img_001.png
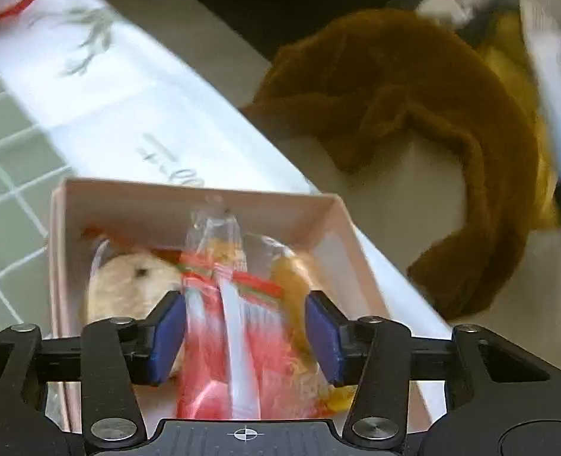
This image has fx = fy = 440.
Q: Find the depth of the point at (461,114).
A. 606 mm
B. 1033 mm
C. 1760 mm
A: A. 606 mm
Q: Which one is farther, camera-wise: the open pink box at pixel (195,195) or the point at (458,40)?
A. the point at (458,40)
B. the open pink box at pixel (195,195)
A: A. the point at (458,40)
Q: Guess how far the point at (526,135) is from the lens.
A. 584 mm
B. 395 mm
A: A. 584 mm
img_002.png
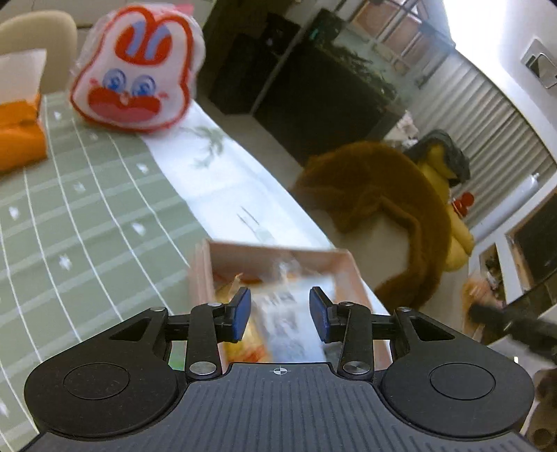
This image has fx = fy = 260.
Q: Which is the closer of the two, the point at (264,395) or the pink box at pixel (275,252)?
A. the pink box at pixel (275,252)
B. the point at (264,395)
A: B. the point at (264,395)
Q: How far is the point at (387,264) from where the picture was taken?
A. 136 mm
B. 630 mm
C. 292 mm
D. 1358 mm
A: B. 630 mm
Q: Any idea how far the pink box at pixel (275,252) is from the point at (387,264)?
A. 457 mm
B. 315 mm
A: A. 457 mm
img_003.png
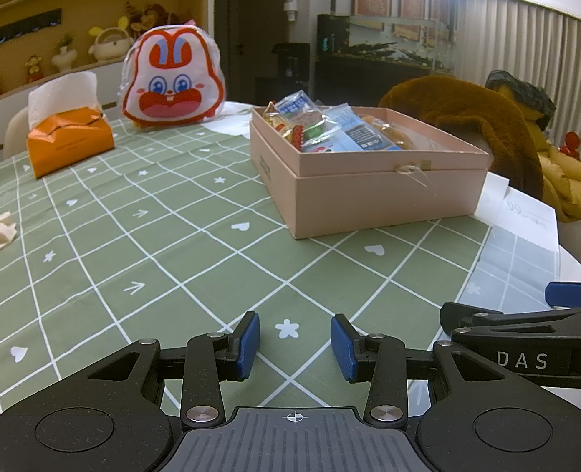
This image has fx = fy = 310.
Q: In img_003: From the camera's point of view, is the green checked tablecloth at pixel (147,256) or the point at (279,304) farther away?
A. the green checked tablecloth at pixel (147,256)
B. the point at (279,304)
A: A. the green checked tablecloth at pixel (147,256)
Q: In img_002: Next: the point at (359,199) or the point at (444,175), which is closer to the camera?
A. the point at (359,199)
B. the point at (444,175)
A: A. the point at (359,199)
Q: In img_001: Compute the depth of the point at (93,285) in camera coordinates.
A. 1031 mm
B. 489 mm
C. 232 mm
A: C. 232 mm
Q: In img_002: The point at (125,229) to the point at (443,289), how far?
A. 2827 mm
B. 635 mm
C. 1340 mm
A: A. 2827 mm
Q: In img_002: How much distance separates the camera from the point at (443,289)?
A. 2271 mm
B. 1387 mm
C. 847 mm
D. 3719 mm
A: A. 2271 mm
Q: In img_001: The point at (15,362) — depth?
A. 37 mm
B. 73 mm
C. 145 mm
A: B. 73 mm
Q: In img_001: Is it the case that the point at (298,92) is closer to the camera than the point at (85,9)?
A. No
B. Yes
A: A. No
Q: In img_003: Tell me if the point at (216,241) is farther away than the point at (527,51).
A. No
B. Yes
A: A. No
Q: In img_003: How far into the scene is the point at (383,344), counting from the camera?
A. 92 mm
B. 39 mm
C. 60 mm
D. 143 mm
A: A. 92 mm
